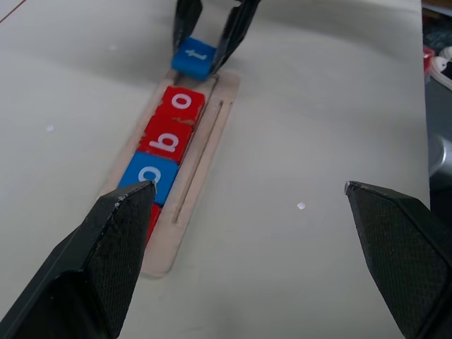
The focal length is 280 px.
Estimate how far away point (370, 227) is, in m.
0.084
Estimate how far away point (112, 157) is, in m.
0.189
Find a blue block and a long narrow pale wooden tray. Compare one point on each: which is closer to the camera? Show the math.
Blue block: pixel (146, 166), depth: about 18.1 cm
Long narrow pale wooden tray: pixel (220, 88), depth: about 22.2 cm
Compare the depths: 18.1 < 22.2
Answer: blue block
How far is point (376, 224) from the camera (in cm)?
8.1
